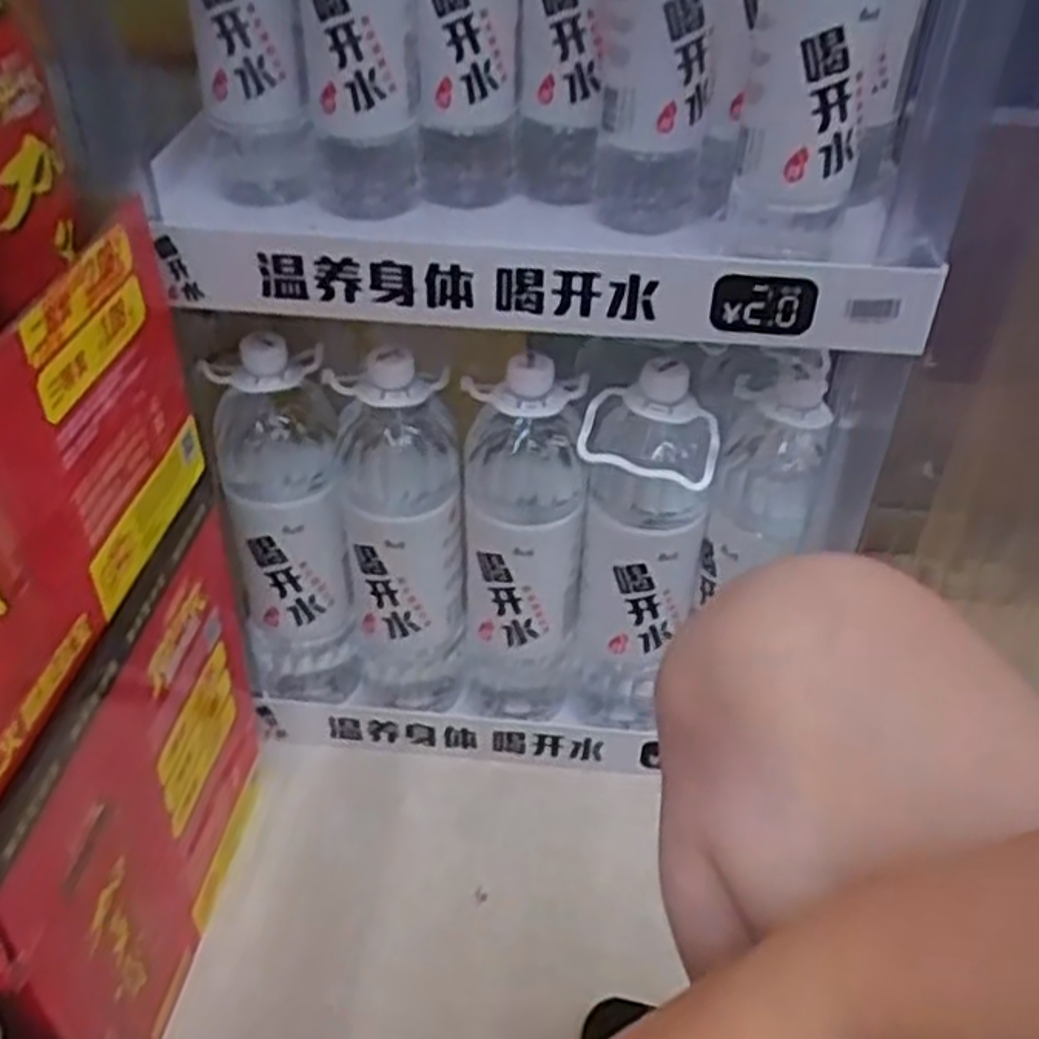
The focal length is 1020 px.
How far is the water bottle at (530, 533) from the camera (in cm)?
76.8
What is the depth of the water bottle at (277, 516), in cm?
77.2
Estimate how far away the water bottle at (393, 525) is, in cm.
75.6
